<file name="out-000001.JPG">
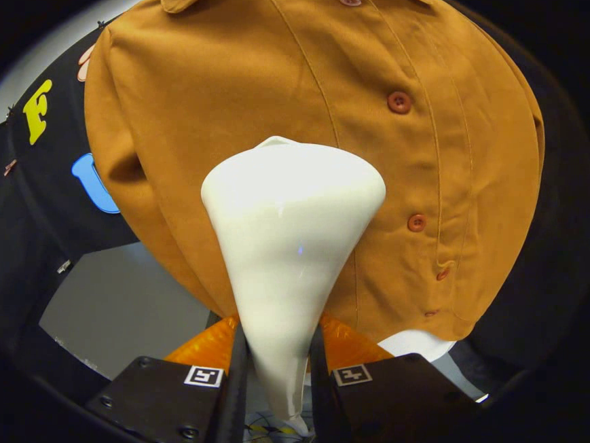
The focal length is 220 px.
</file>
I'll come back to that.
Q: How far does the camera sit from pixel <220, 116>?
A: 4.2 inches
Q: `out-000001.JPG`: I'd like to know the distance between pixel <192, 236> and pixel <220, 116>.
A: 3.6 inches
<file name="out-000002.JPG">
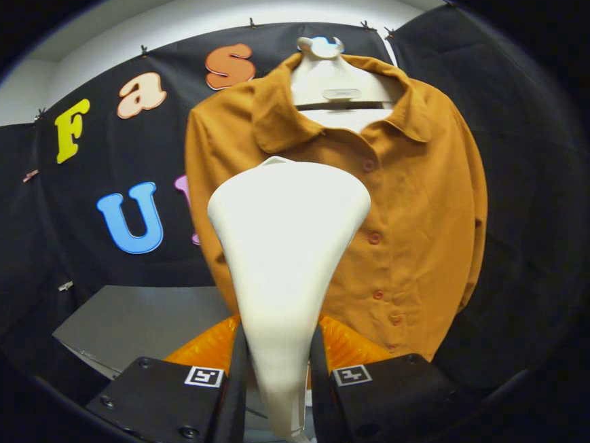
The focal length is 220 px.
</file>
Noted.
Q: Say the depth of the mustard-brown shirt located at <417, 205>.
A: 9.5 inches
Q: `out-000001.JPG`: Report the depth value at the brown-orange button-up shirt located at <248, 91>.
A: 3.9 inches
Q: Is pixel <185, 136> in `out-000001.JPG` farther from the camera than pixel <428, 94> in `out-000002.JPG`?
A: no
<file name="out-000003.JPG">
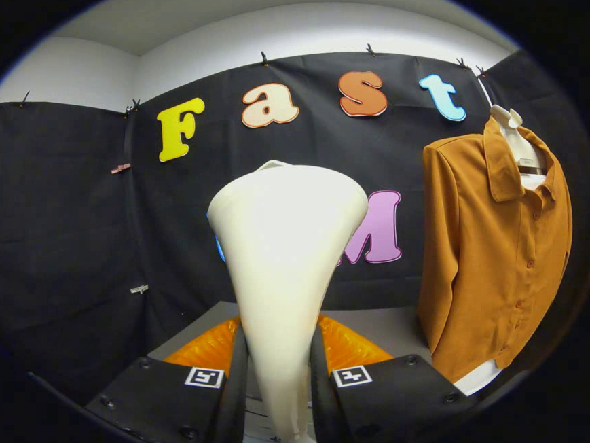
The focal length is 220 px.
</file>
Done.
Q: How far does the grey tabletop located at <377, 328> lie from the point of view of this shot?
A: 14.8 inches
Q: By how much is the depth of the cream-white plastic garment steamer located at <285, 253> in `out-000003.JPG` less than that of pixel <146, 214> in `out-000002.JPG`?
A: 25.4 inches
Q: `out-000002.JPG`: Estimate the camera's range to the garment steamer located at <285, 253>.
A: 4.5 inches
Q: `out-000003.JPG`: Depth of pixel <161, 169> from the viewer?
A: 35.5 inches
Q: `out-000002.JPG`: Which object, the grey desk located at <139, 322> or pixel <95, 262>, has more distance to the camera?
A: pixel <95, 262>
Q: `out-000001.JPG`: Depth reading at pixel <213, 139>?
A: 4.4 inches
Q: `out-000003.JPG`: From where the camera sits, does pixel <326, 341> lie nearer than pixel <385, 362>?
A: no
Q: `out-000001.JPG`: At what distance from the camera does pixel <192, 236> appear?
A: 5.5 inches
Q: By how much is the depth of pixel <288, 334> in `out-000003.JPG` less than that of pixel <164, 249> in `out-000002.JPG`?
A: 27.8 inches
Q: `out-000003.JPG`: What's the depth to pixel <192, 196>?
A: 35.5 inches
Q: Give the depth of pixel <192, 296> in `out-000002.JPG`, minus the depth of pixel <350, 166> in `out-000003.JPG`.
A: -15.4 inches
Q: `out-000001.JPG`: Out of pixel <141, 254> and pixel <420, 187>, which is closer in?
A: pixel <420, 187>
